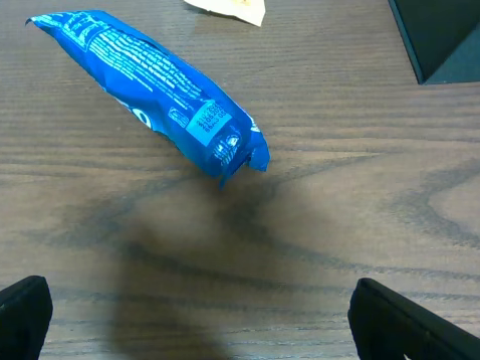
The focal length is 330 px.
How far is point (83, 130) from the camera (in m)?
0.23
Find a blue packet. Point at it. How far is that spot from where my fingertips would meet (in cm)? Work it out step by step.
Where the fingertips would meet: at (193, 295), depth ≈ 9.5 cm
Blue packet: at (167, 93), depth ≈ 19.1 cm
Ahead = object depth − fingertip depth = 19.1 − 9.5 = 9.6 cm
Right of the fingertips ≈ -1.7 cm
Down from the fingertips ≈ -8.4 cm
Distance = √(ahead² + right² + down²) = √(9.6² + (-1.7)² + (-8.4)²) = 12.9 cm
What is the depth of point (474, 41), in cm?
19.8
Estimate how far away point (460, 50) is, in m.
0.20
